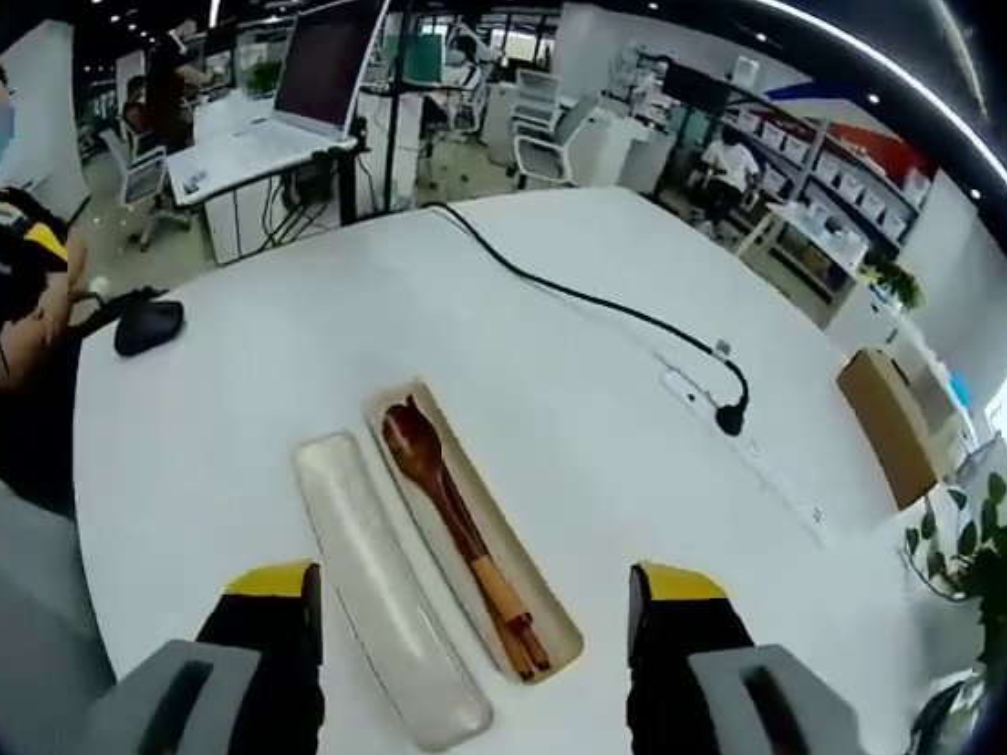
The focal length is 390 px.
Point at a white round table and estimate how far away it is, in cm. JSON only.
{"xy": [593, 393], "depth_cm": 35.3}
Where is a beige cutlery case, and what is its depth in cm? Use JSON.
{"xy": [544, 615], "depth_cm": 20.5}
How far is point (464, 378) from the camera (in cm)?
34.3
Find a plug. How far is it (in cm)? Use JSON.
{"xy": [732, 413], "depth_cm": 33.9}
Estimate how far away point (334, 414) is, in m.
0.300
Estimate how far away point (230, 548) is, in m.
0.217
